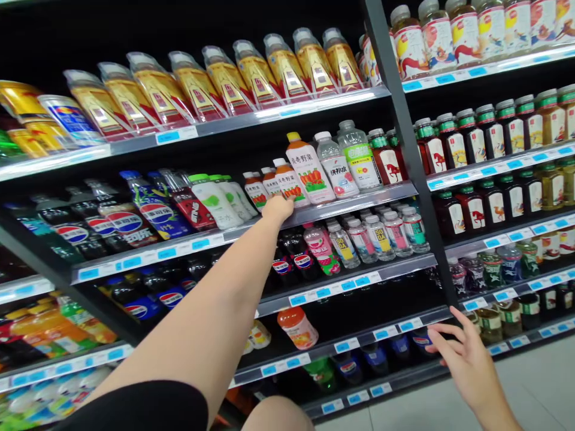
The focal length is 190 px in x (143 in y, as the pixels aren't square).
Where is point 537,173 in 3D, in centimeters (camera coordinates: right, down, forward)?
(85.1, -19.6, 42.1)

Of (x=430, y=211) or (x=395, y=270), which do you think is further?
(x=395, y=270)

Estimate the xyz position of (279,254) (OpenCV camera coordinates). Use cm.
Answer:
(-1.8, 15.7, 62.2)

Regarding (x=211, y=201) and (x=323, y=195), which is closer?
(x=323, y=195)

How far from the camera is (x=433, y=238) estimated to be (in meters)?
0.448

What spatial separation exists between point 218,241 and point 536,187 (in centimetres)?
97.8

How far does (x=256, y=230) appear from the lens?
1.206ft

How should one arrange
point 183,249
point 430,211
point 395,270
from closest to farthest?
point 430,211, point 395,270, point 183,249

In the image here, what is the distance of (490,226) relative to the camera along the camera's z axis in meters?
0.473

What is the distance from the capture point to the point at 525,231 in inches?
15.54

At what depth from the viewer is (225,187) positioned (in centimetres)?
61.9

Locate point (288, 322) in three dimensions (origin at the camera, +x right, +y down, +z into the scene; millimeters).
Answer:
(9, 462, 660)

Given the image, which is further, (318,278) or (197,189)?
(318,278)

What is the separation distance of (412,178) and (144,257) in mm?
708

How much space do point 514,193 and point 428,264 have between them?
1.411 ft

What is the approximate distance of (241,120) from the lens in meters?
0.445

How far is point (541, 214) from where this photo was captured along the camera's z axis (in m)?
0.415

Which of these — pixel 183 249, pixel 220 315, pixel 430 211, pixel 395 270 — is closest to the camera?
pixel 220 315

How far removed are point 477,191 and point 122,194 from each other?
38.58 inches

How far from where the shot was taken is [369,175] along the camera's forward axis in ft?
1.511

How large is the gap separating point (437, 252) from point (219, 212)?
24.42 inches

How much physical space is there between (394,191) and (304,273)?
43.6 centimetres

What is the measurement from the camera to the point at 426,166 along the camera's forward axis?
0.446 metres
